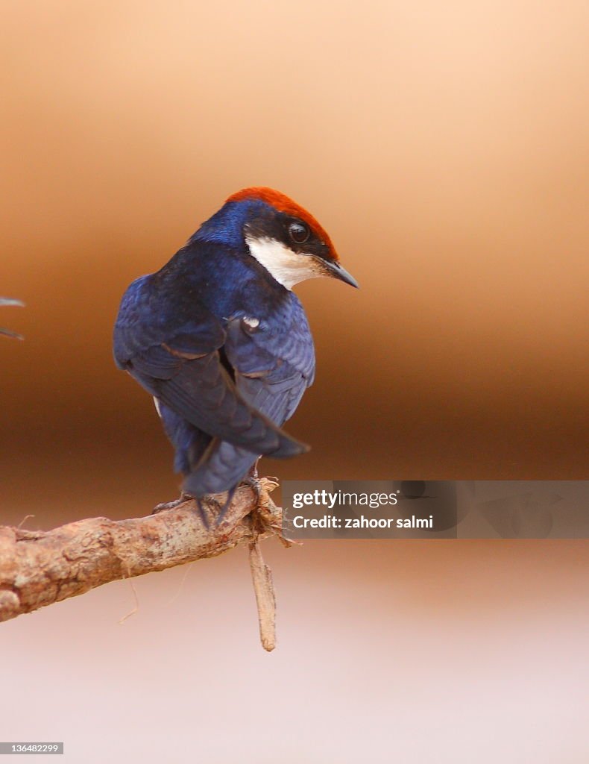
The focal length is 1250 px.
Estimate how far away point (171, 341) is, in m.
0.32
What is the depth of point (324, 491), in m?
0.42
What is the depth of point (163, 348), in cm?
31.9
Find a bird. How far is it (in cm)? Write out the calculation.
Position in the image: (227, 338)
Endpoints: (203, 514), (262, 186)
Apparent size = sqrt((262 - 203)^2 + (514 - 186)^2) = 333 px
Physical size ≈ 8.8 cm
Depth = focal length * physical size / apparent size = 1250 * 8.8 / 333 = 33.0 cm
